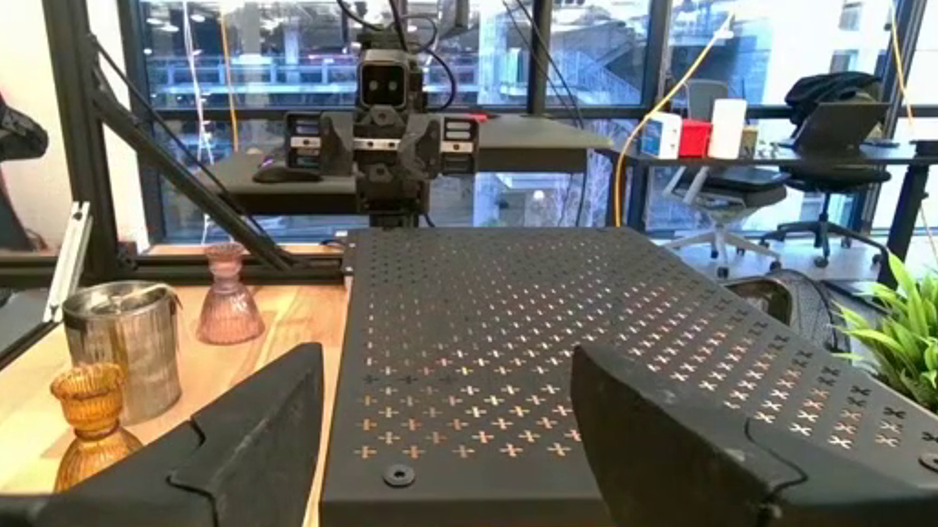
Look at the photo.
How much more forward travel do the fingers need to be level with the small green potted plant? (Unit: centimetres) Answer in JSON.
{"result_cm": 20.3}
